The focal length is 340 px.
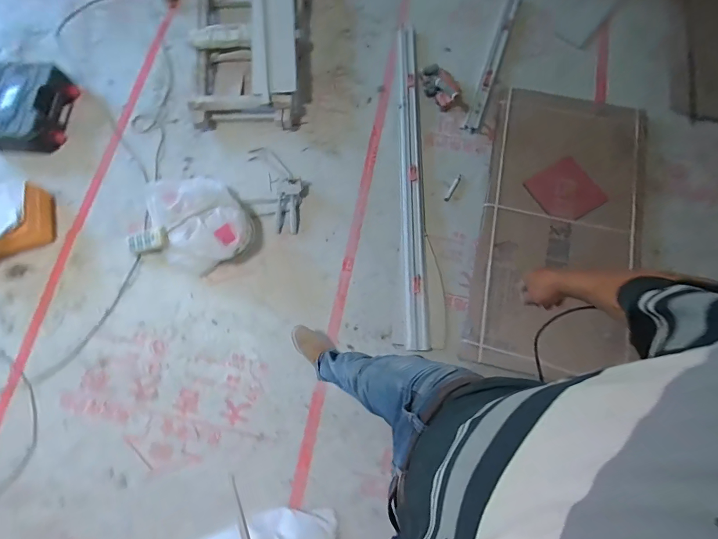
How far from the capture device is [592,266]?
1206 millimetres

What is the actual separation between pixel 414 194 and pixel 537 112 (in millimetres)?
493

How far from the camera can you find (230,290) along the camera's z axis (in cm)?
135.4

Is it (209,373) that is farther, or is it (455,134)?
(455,134)

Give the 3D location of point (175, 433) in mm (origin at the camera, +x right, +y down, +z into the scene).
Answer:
(-665, 595, 1243)

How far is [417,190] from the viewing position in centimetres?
138.3

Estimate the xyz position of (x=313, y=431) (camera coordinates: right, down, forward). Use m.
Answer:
(-0.162, 0.575, 1.217)

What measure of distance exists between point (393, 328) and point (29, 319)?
4.789ft

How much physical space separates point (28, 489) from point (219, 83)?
173.7 cm

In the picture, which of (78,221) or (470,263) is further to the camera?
(78,221)

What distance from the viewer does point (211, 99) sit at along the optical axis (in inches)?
57.14

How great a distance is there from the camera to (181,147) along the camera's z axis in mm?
1518

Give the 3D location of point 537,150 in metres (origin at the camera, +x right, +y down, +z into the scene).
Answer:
(0.621, -0.417, 1.196)

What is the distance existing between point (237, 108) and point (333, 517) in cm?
161.1

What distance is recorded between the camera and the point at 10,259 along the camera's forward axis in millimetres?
1379

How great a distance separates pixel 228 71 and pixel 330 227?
2.841 ft

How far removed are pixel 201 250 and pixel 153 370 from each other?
19.34 inches

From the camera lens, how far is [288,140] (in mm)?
1490

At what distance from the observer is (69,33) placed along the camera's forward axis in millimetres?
1629

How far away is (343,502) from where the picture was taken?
1139mm

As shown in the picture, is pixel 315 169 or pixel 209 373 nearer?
pixel 209 373
